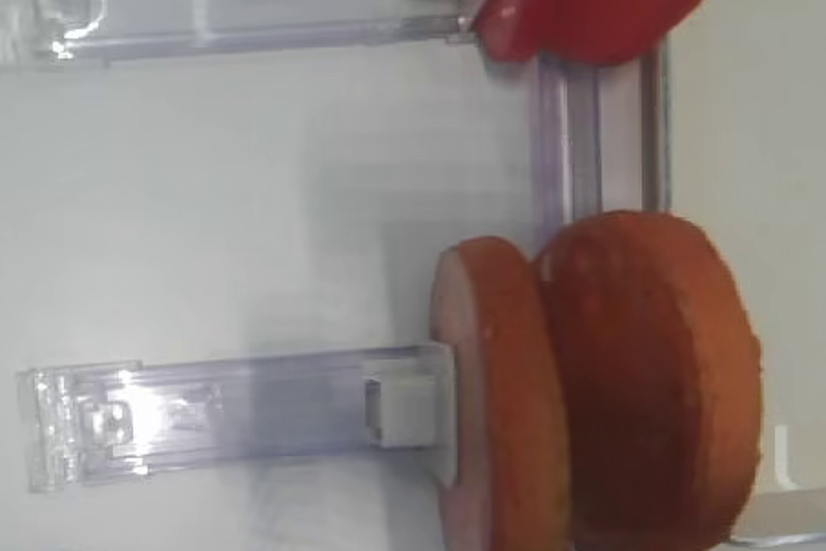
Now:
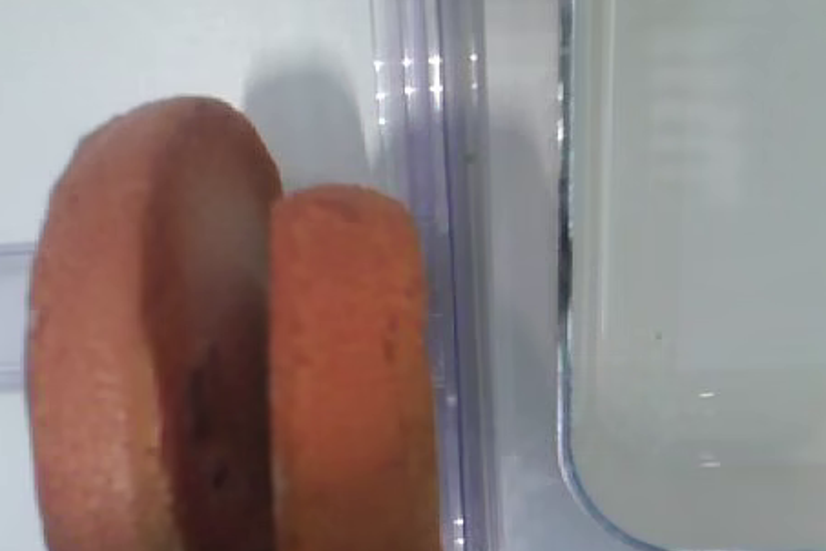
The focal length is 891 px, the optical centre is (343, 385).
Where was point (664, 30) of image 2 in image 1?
[695, 217]
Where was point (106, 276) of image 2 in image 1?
[528, 308]
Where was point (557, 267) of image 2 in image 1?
hidden
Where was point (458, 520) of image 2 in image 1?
hidden
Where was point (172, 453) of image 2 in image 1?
[566, 403]
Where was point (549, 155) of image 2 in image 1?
hidden
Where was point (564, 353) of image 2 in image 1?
hidden
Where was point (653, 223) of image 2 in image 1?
hidden
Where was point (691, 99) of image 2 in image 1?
hidden
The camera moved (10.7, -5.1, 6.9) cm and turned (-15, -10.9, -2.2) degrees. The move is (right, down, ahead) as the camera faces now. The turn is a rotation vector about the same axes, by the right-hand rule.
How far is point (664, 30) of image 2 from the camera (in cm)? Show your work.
Same point in image 1: (695, 217)
Lens distortion: small
With the camera's turn undone = (695, 217) rotated by (15, 10.9, 2.2) degrees = (970, -58)
Parallax in x = 970 - 664 = 306 px
Pixels from centre = 970 - 343 = 627 px
Depth = (focal length * move right - pixels from centre * move ahead) / parallax = (891 * 10.7 - 627 * 6.9) / 306 = (9533.7 - 4326.3) / 306 = 5207.4 / 306 = 17.0 cm
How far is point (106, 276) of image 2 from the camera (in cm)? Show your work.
Same point in image 1: (528, 308)
Lens distortion: small
With the camera's turn undone = (528, 308) rotated by (15, 10.9, 2.2) degrees = (741, 60)
Parallax in x = 741 - 106 = 635 px
Pixels from centre = 741 - 343 = 398 px
Depth = (focal length * move right - pixels from centre * move ahead) / parallax = (891 * 10.7 - 398 * 6.9) / 635 = (9533.7 - 2746.2) / 635 = 6787.5 / 635 = 10.7 cm
